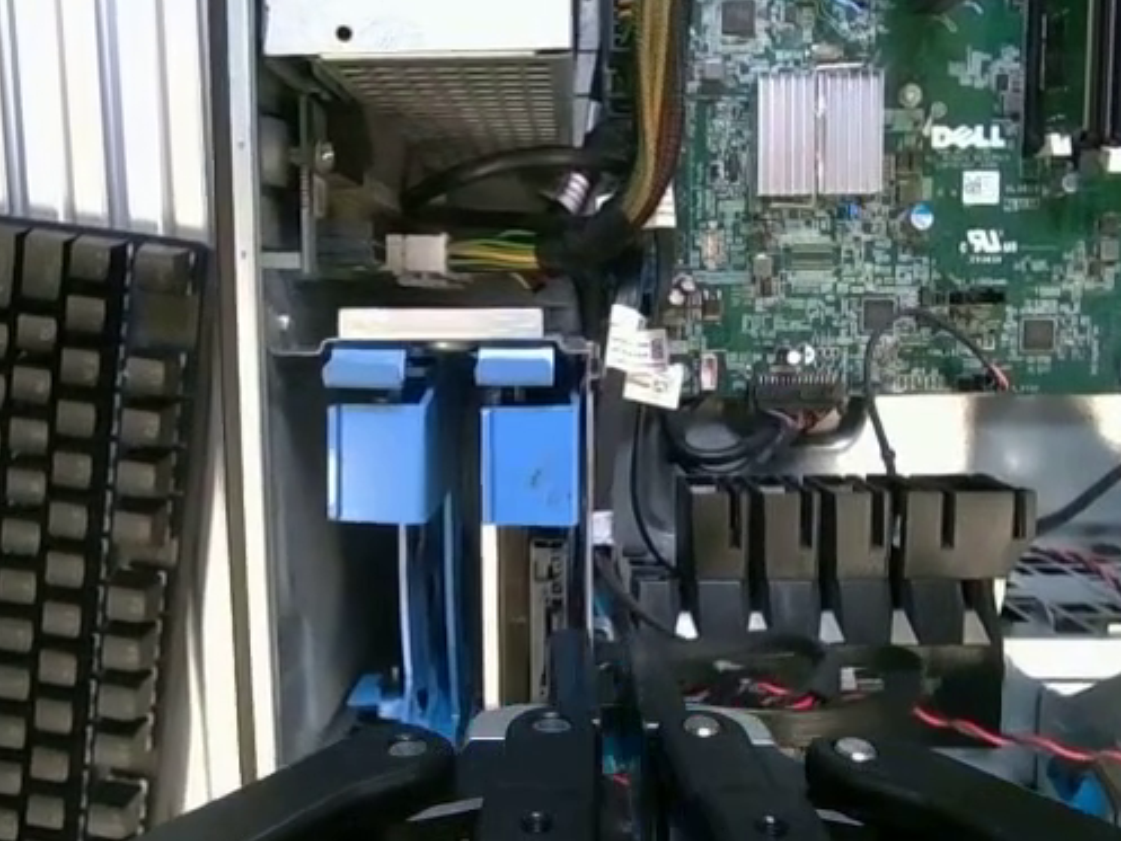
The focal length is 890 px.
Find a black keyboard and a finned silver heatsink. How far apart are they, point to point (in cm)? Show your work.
Black keyboard: at (32, 366), depth: about 32.5 cm
Finned silver heatsink: at (819, 116), depth: about 31.2 cm
Gap in the image plane: about 29.9 cm
Depth gap = 32.5 - 31.2 = 1.3 cm
Total distance = sqrt(gap in the image plane^2 + depth gap^2) = sqrt(29.9^2 + 1.3^2) = 29.9 cm
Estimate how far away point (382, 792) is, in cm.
9.3
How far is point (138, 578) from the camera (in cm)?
33.4
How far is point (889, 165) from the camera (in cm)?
31.9
